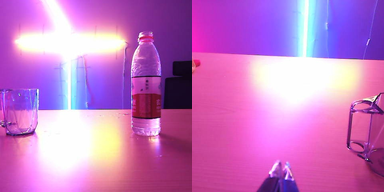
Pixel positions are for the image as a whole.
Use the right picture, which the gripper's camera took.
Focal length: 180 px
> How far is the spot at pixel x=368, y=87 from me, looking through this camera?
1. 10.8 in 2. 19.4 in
2. 19.4 in
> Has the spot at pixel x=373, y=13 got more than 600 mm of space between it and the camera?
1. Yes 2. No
1. Yes
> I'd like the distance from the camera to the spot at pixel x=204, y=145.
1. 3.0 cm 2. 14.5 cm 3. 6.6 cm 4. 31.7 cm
4. 31.7 cm
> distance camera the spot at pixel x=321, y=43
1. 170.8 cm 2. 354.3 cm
1. 170.8 cm
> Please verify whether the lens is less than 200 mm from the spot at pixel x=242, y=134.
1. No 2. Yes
1. No
